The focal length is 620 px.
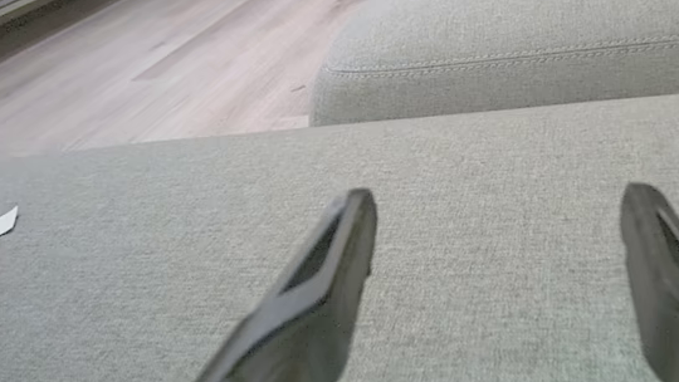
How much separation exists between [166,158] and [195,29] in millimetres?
1886

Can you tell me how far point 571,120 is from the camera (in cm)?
27.6

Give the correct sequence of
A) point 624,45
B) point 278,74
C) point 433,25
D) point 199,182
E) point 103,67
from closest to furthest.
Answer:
point 199,182 < point 624,45 < point 433,25 < point 278,74 < point 103,67

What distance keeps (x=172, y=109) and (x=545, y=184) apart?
1.403 metres

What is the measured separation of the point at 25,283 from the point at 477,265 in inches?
7.59

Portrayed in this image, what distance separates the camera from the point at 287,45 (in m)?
1.751

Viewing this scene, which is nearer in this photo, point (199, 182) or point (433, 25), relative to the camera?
point (199, 182)

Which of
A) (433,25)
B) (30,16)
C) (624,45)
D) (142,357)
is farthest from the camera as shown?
(30,16)

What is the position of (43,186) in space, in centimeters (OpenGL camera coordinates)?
(-15.7, 0.3, -38.2)

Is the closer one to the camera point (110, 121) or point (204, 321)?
point (204, 321)

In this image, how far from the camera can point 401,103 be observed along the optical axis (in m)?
0.523

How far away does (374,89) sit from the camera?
0.535m

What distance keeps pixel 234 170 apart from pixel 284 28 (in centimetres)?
165.3

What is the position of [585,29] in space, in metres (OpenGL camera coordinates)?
(0.193, 0.129, -0.464)

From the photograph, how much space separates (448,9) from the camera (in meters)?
0.549

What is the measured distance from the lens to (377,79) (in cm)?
53.5

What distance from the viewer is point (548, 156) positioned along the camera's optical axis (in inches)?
9.93

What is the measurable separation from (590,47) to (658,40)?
5.2cm

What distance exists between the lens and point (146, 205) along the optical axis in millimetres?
322

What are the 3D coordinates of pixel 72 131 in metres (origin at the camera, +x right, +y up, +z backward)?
(-0.600, 0.141, -1.600)

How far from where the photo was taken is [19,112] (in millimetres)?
1831

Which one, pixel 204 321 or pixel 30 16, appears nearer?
pixel 204 321

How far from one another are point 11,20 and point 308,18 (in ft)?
5.179
